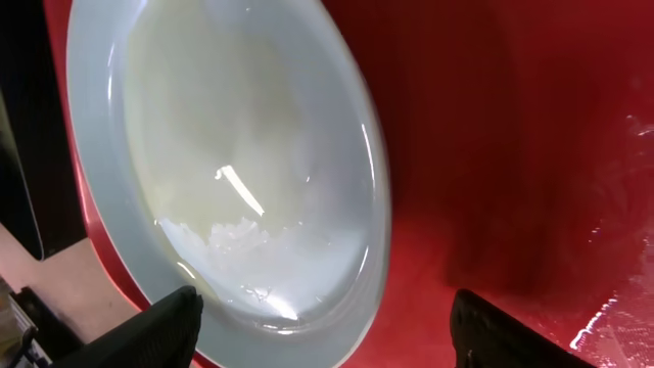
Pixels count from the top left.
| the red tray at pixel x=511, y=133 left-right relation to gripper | right |
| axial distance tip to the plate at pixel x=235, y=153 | 5.1 cm |
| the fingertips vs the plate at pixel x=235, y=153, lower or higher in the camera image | lower |
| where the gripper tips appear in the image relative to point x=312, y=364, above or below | above |
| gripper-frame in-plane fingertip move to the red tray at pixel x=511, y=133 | right 4.8 cm / up 4.8 cm |
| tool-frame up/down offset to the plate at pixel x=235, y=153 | up 2.7 cm |
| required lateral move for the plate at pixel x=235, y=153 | left |
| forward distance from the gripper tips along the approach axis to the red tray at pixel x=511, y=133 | 1.0 cm |
